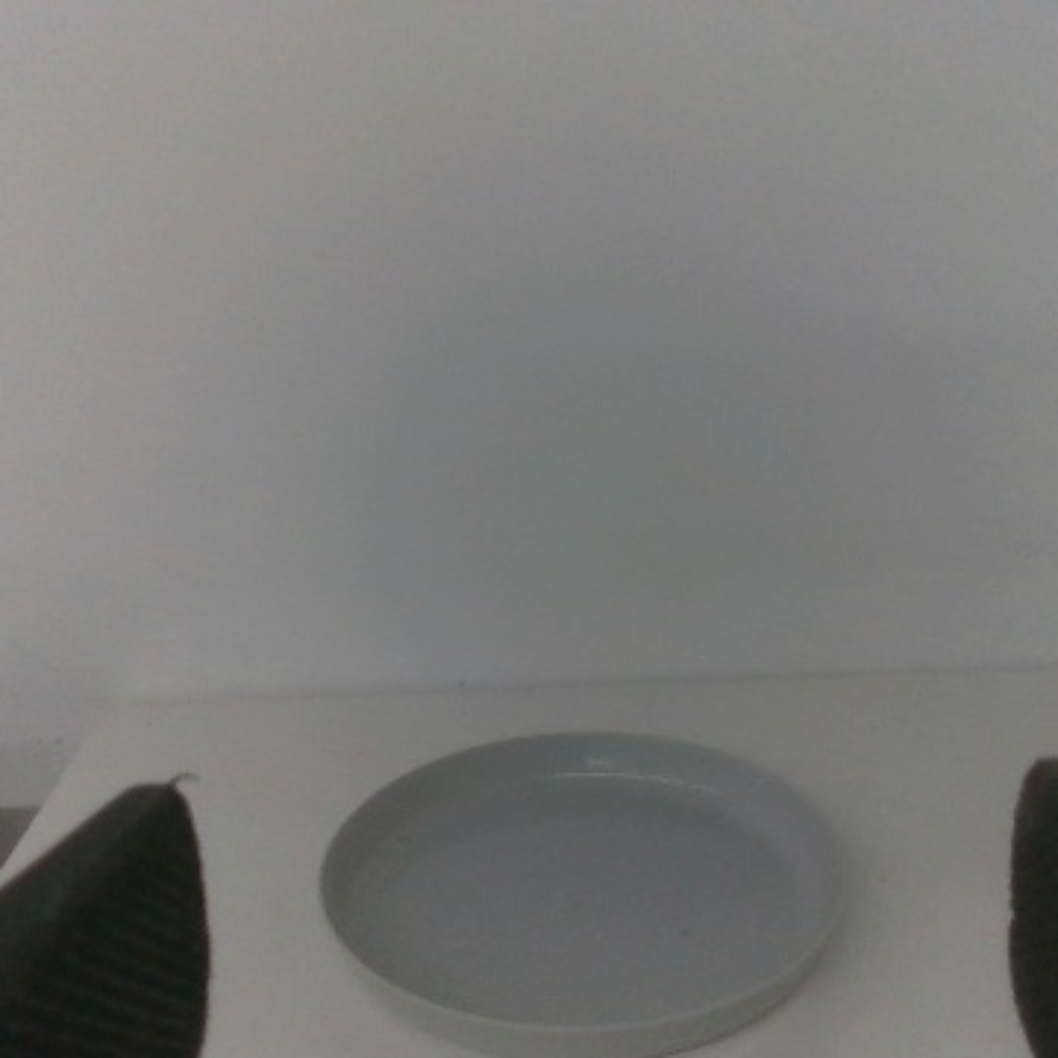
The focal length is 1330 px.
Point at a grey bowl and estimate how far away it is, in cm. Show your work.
Position in the image: (580, 889)
Opposite edges: (321, 894), (844, 894)
Size in pixels = 844 − 321 = 523 px
Real size ≈ 18.0 cm
Distance from the camera = focal length × real size / size in pixels = 1330 × 18.0 / 523 = 45.8 cm
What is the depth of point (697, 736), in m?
0.596
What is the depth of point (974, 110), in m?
0.574
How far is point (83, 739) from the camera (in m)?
0.657
